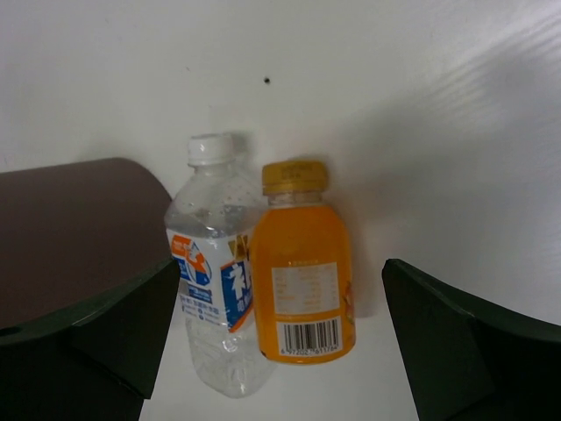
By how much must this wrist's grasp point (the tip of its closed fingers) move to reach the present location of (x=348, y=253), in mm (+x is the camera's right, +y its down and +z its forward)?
(39, 2, 56)

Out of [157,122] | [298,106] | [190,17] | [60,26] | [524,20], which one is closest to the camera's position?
[524,20]

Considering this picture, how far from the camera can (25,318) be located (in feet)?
0.674

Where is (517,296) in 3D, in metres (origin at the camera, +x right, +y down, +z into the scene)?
(0.127, 0.045, 0.188)

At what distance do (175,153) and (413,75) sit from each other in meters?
0.197

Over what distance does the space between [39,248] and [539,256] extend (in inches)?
11.59

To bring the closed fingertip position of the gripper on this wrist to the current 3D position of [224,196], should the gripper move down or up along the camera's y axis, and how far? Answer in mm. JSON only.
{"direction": "up", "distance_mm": 33}

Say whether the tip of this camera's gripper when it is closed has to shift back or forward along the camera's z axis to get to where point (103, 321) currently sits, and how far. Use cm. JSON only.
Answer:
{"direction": "back", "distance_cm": 6.2}

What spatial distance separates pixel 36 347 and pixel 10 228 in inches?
7.83

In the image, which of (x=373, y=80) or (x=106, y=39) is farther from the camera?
(x=106, y=39)

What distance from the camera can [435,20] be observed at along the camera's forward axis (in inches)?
6.61

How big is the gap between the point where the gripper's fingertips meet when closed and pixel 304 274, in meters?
0.043

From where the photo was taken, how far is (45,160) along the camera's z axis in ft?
1.371

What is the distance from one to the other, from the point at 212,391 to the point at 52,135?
0.344 metres

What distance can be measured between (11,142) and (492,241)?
1.810 ft

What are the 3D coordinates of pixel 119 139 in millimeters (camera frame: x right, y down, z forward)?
(-159, -72, 327)

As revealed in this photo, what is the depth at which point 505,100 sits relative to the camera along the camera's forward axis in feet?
0.536

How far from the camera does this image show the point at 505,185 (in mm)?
174

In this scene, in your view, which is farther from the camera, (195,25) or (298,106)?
(195,25)

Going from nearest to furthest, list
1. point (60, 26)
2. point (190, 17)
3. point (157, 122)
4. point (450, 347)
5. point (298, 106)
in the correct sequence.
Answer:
point (450, 347) < point (298, 106) < point (190, 17) < point (157, 122) < point (60, 26)

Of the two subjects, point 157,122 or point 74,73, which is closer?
point 157,122

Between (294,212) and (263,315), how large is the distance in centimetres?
6.2

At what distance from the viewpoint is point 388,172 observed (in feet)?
0.668

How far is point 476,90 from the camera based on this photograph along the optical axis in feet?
0.552

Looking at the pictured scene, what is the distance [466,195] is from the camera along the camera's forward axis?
185 millimetres

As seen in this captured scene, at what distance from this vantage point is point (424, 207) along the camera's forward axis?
0.652 ft

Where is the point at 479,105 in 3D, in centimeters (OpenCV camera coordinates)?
(9.6, -5.4, 16.9)
